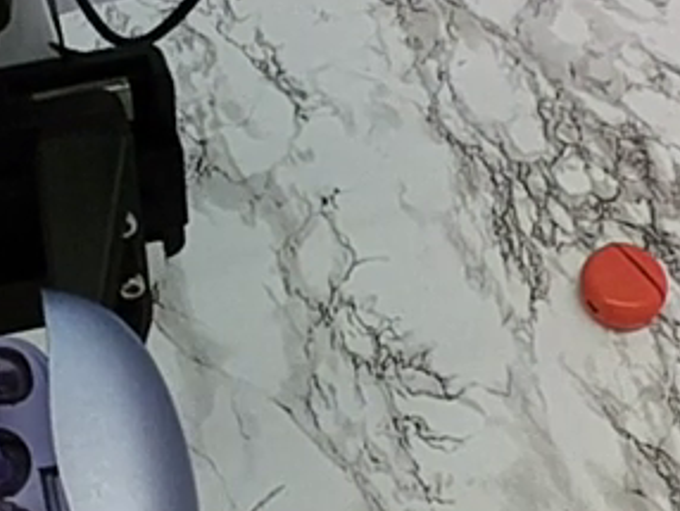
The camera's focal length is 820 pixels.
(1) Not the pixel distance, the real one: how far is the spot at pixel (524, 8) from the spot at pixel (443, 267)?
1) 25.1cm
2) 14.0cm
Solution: 1
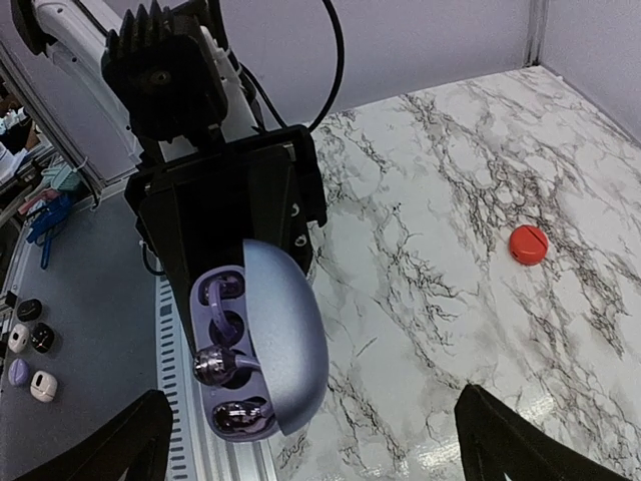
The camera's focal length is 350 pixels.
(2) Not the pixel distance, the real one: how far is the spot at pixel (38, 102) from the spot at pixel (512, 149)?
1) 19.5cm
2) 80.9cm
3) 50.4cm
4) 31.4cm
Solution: 2
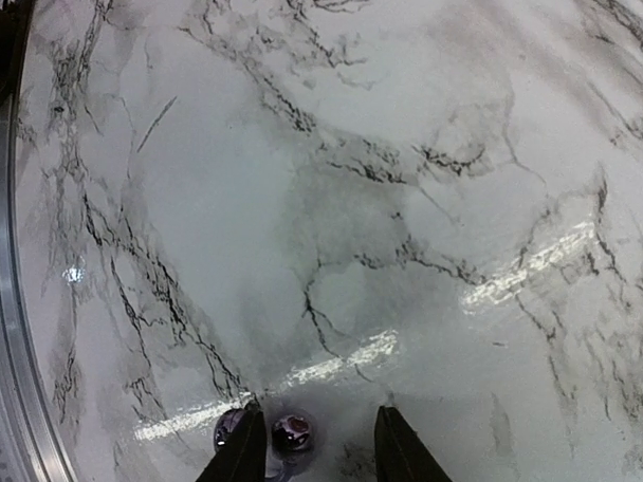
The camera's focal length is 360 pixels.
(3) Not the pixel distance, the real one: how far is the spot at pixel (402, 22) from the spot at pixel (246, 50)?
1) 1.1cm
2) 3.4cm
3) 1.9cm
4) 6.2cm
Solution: 4
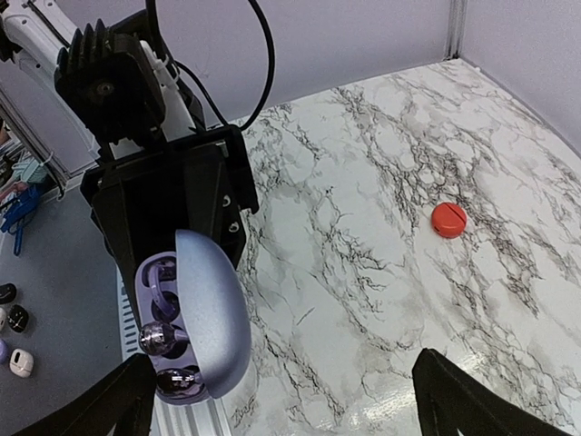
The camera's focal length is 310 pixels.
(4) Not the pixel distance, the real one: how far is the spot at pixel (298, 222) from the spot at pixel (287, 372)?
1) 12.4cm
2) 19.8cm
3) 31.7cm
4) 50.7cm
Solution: 2
